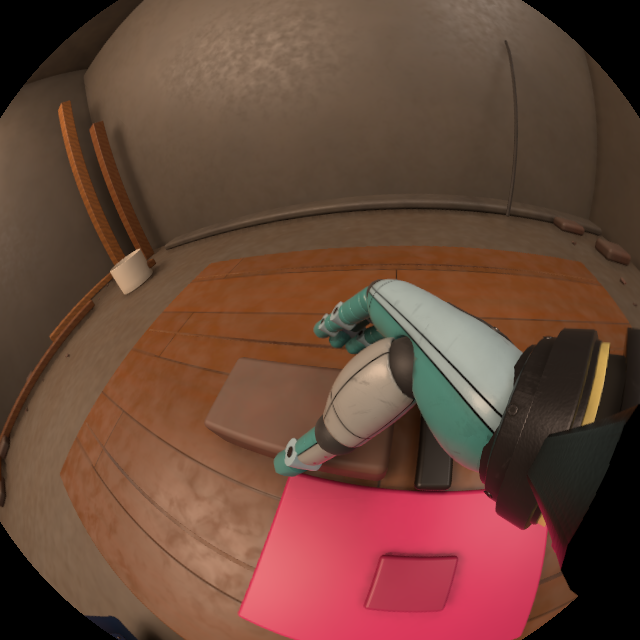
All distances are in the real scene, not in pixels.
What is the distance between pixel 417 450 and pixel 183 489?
0.277 meters

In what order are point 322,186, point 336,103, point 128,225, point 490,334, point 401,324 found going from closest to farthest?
1. point 490,334
2. point 401,324
3. point 336,103
4. point 322,186
5. point 128,225

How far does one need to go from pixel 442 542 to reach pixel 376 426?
0.544 ft

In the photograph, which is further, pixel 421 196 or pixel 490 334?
pixel 421 196

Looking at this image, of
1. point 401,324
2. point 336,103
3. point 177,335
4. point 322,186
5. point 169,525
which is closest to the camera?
point 401,324

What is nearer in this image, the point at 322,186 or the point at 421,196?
the point at 421,196

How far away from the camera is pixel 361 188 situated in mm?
1034

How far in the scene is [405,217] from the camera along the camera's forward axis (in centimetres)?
80.9

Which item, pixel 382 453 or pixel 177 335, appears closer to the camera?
pixel 382 453

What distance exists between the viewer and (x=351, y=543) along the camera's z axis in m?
0.128

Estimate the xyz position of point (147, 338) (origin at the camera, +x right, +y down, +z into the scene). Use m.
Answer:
(-0.430, 0.046, 0.454)

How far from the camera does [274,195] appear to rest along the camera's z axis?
1.172 metres

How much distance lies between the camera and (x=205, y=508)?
172mm

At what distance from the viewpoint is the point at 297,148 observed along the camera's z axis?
94.9 cm

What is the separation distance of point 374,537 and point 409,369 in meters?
0.176

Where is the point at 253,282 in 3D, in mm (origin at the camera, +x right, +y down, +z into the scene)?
(-158, -89, 520)

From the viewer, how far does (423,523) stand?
0.127 metres

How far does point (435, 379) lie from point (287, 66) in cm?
139.4

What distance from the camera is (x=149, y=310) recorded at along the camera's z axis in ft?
2.298

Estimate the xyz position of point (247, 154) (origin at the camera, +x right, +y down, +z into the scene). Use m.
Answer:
(-0.412, -0.940, 1.012)

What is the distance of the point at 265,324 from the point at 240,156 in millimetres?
1200

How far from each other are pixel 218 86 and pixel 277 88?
385 mm

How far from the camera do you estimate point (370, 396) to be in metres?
0.086
